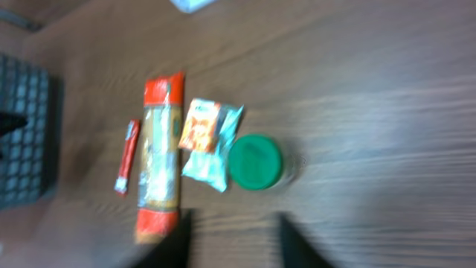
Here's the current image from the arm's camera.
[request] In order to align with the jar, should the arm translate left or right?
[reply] right
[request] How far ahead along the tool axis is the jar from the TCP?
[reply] It's 6.2 inches.
